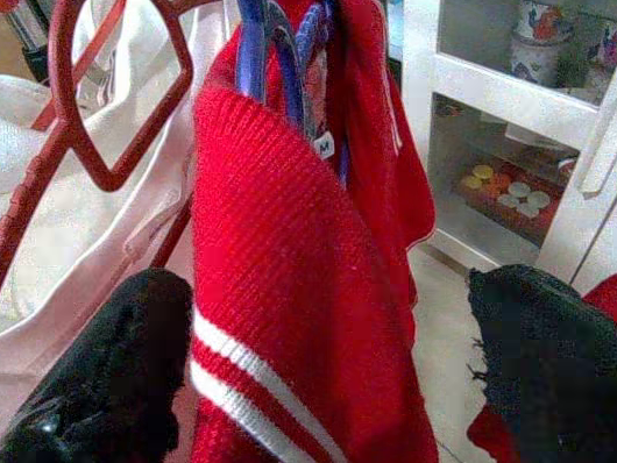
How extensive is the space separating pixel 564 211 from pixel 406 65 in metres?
0.31

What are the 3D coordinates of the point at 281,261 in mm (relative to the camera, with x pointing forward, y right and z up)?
(71, -4, -5)

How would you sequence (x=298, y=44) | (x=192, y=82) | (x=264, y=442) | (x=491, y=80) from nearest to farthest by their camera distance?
(x=264, y=442), (x=298, y=44), (x=192, y=82), (x=491, y=80)

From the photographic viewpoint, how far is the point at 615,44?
0.54 m

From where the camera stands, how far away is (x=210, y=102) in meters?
0.08

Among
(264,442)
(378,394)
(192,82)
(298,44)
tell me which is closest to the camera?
(264,442)

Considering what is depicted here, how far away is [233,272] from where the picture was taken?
7.0 centimetres

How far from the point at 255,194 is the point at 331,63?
0.14 m

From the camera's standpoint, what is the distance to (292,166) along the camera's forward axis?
74mm

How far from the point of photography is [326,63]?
0.646ft

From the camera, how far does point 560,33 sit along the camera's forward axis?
0.60 meters

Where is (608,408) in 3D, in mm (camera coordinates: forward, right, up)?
(64, 41, -24)

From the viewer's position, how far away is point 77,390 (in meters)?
0.06

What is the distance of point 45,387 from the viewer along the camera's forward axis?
0.207 ft

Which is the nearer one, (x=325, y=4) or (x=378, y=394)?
(x=378, y=394)

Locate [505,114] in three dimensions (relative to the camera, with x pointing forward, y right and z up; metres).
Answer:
(0.648, 0.270, 0.160)

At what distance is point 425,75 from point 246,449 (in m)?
0.71

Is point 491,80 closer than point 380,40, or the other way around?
point 380,40

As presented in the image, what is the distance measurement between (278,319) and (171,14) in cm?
17.9

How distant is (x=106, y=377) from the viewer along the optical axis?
0.213 feet

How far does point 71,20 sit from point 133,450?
0.436 ft
